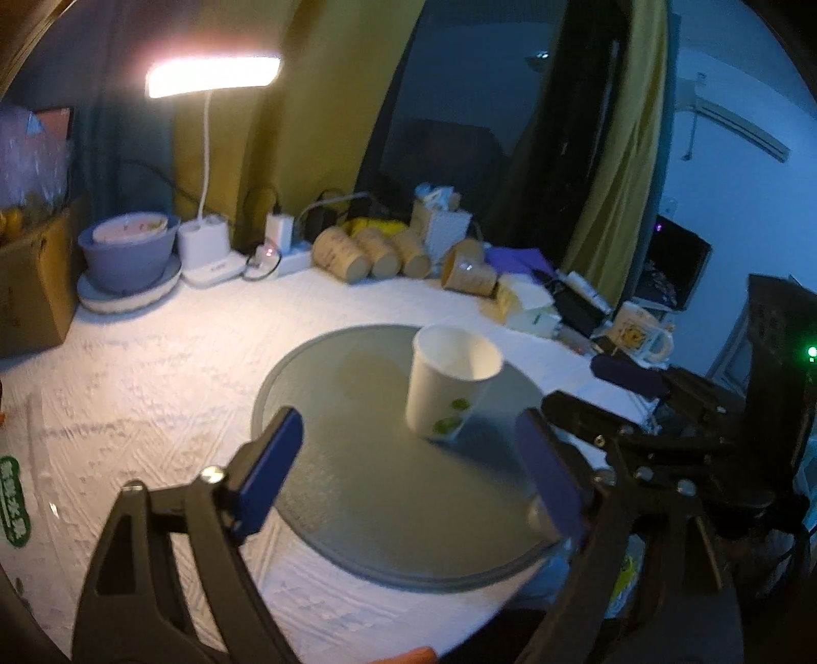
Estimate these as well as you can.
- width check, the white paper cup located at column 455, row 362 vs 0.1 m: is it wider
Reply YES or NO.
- NO.
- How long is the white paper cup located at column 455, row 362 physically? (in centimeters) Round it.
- 10 cm.
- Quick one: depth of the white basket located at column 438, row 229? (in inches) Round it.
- 24 in.
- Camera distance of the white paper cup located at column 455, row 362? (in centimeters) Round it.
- 28 cm.
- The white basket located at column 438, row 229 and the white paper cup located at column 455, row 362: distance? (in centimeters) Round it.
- 40 cm.
